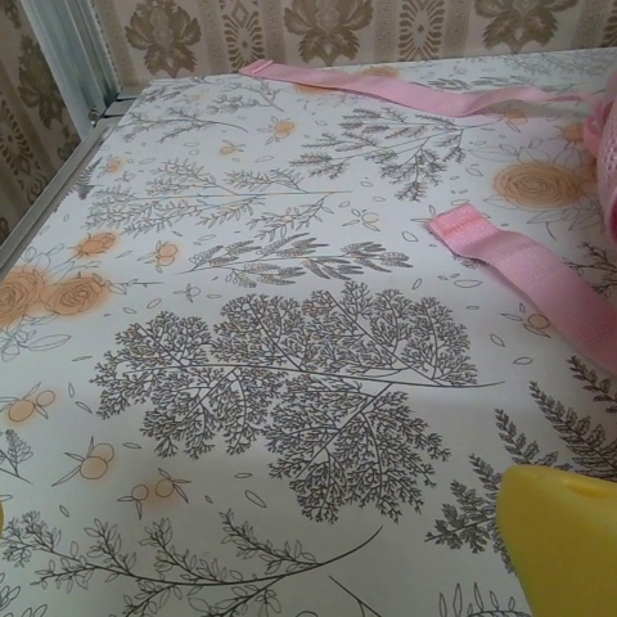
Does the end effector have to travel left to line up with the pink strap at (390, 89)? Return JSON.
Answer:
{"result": false}
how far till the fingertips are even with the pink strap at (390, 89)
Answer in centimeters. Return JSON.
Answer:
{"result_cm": 30.3}
